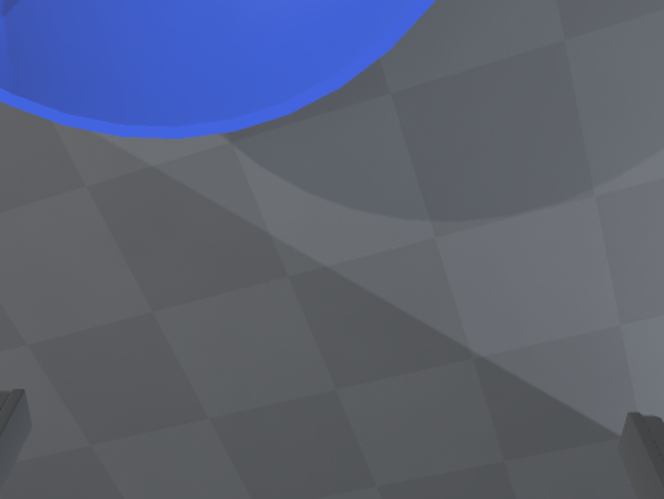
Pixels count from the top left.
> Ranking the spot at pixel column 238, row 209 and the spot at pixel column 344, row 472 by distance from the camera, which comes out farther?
The spot at pixel column 344, row 472 lies farther out.
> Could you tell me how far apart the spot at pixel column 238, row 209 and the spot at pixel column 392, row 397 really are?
Best guess: 0.084 metres.
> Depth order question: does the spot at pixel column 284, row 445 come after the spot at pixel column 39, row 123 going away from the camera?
Yes
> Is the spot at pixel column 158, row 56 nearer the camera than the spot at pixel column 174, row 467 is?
Yes
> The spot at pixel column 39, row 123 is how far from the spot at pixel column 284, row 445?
About 0.135 metres apart.
